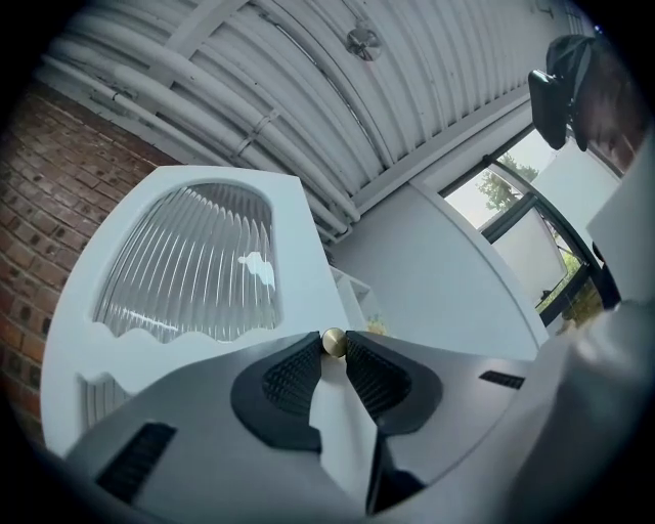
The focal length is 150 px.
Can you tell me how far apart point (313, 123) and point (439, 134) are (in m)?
1.27

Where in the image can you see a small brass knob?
(333, 340)

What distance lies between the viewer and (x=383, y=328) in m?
0.59

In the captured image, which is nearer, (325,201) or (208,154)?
(208,154)

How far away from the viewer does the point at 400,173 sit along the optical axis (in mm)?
1287

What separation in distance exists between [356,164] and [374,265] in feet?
3.17

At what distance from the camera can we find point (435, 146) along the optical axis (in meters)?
1.13

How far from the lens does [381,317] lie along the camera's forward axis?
0.65 metres

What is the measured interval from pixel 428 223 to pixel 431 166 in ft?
2.18

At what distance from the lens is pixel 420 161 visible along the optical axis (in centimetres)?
119.5

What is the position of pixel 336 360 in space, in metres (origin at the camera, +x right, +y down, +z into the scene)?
(0.007, 0.084, 0.111)

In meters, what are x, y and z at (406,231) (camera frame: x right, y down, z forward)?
(0.655, -0.215, 1.196)

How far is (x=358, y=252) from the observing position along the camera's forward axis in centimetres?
141.5

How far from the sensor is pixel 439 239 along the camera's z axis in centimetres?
100.5

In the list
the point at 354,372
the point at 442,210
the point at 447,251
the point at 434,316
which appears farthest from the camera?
the point at 442,210

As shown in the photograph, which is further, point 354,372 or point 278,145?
point 278,145

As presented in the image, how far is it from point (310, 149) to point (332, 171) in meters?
0.29

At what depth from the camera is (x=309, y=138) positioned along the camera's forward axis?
103.9cm
